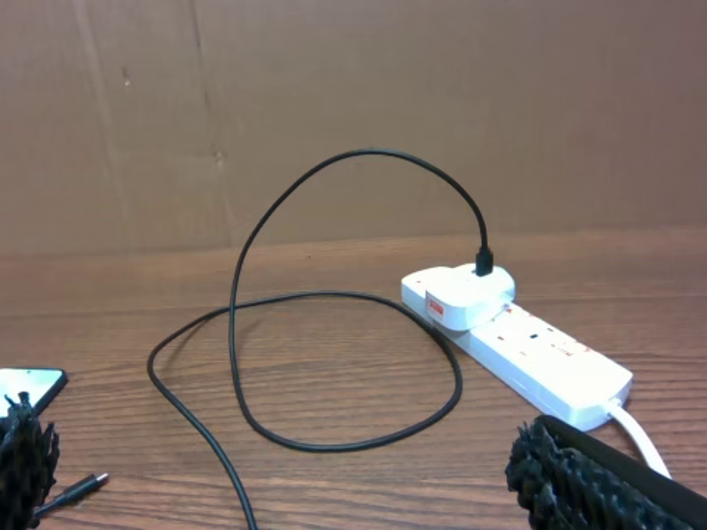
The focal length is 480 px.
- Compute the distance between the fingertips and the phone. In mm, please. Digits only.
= 386
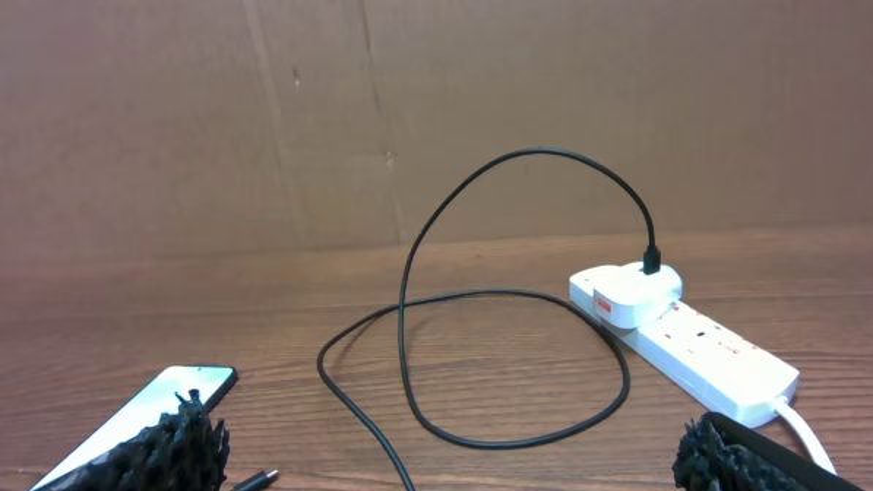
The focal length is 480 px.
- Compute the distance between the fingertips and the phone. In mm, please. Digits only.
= 385
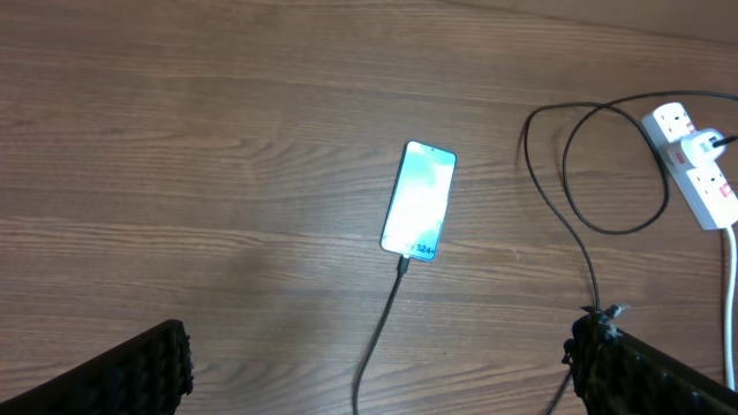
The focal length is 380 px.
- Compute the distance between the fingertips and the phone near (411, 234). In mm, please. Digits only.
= 413
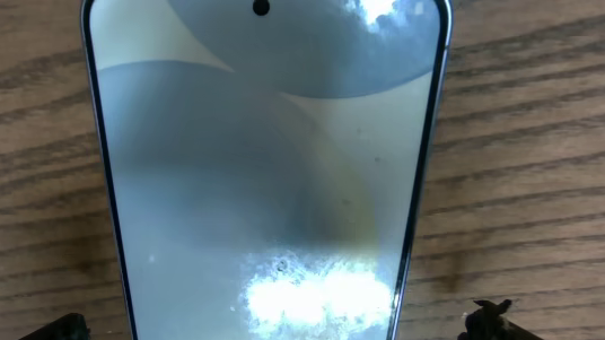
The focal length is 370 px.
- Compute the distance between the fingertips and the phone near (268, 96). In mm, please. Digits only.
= 59
